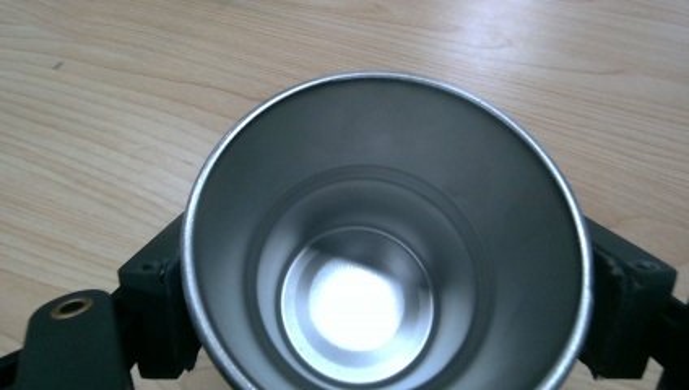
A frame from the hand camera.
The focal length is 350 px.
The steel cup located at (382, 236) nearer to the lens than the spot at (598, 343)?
No.
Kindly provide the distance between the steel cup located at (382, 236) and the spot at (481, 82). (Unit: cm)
The distance is about 12.5 centimeters.
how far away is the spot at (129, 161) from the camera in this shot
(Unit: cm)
16.9 centimeters from the camera.
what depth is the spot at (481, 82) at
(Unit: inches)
Somewhere near 7.8 inches.
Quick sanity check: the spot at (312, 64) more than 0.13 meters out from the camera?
Yes.
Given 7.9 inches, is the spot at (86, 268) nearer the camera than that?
Yes.
